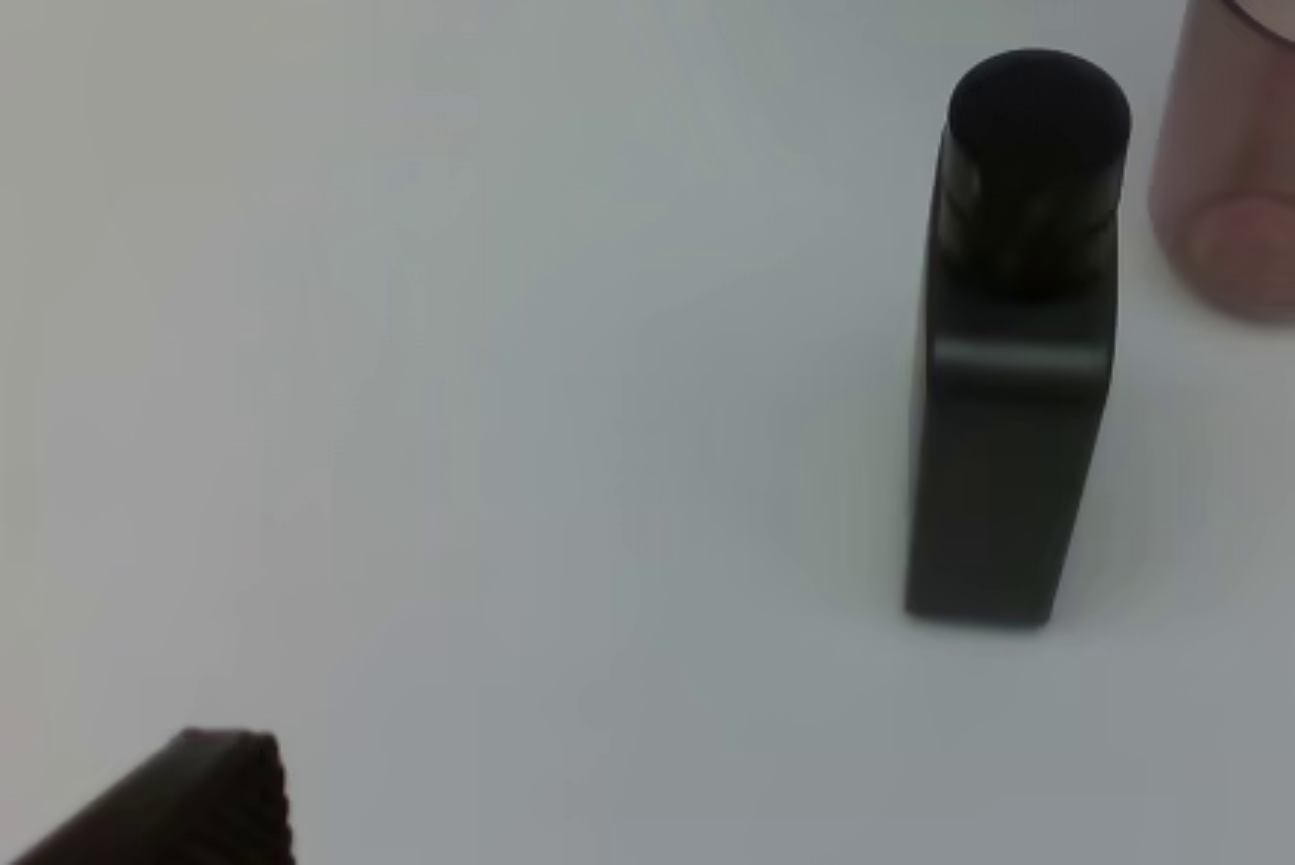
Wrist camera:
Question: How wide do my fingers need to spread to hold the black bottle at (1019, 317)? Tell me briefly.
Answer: That'd be about 3.4 cm.

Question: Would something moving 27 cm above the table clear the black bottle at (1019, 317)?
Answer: Yes.

